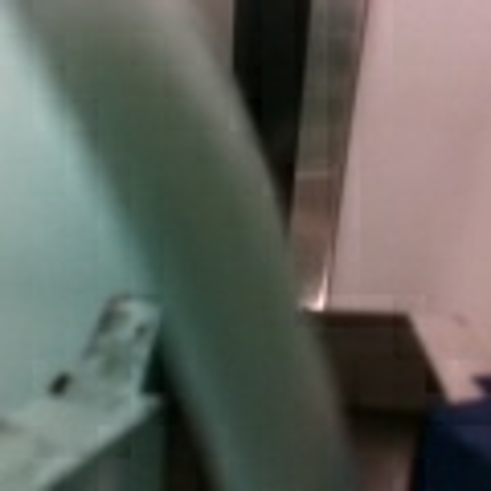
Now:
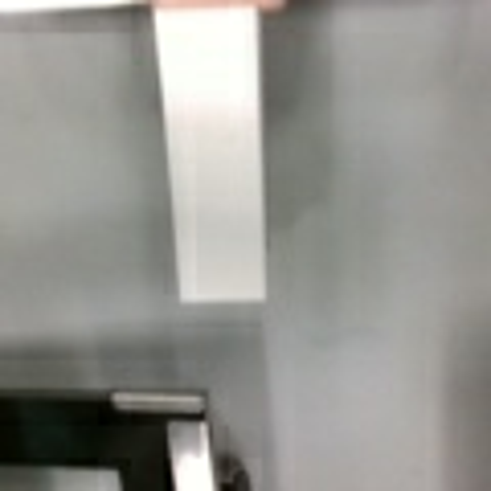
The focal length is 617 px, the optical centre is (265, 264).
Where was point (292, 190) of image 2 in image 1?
out of view
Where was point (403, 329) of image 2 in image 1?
out of view
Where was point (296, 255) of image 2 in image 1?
out of view
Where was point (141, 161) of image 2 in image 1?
out of view
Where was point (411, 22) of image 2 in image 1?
out of view
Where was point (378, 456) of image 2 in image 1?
out of view
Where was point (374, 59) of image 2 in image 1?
out of view
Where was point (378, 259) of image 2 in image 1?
out of view
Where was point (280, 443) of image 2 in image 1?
out of view
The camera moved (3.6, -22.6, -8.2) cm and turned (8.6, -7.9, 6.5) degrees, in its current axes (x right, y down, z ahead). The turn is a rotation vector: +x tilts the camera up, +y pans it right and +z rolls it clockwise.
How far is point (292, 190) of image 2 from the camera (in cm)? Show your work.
In image 1: out of view, so can't triangulate
Depth by eye ≈ 20.7 cm
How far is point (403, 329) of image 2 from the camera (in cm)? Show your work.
In image 1: out of view, so can't triangulate
Depth by eye ≈ 22.1 cm
